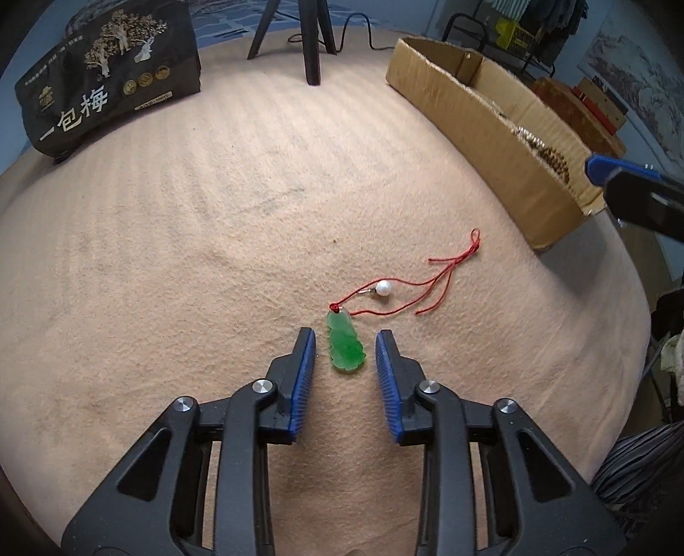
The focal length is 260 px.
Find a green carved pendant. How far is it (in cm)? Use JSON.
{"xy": [347, 356], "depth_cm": 12.6}
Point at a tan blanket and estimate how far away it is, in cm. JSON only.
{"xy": [165, 261], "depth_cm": 13.3}
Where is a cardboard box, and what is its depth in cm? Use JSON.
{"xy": [473, 101], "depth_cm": 15.9}
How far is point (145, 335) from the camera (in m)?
0.11
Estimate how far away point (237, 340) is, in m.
0.12
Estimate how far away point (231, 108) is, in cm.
20.0
